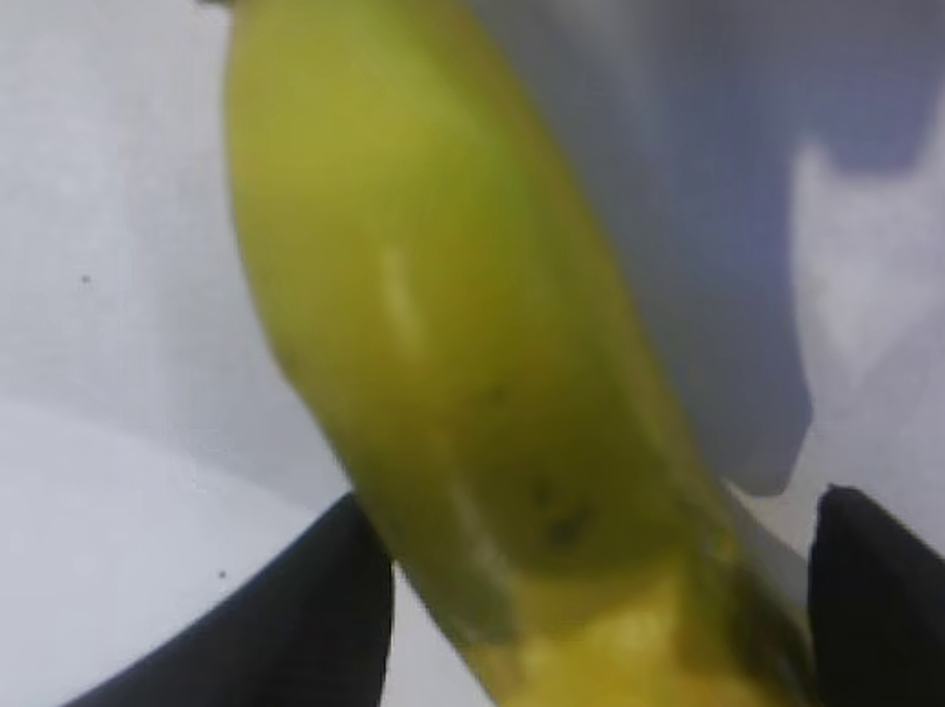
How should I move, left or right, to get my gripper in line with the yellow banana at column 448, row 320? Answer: left
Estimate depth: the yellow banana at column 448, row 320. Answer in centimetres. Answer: 7.4
